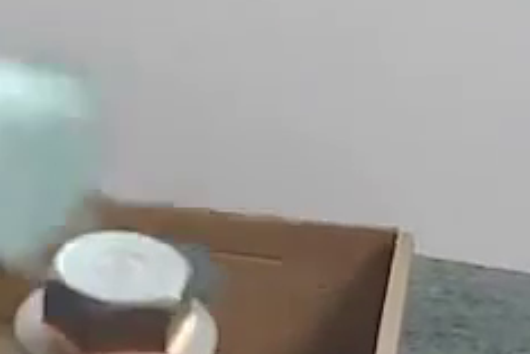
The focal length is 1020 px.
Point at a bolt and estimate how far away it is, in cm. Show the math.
Position in the image: (116, 287)
Edges: (43, 291), (190, 291)
Apparent size = 190 − 43 = 147 px
Real size ≈ 1.6 cm
Distance = focal length × real size / apparent size = 1020 × 1.6 / 147 = 11.1 cm
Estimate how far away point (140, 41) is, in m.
0.472
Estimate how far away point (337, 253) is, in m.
0.360
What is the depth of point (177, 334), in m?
0.111
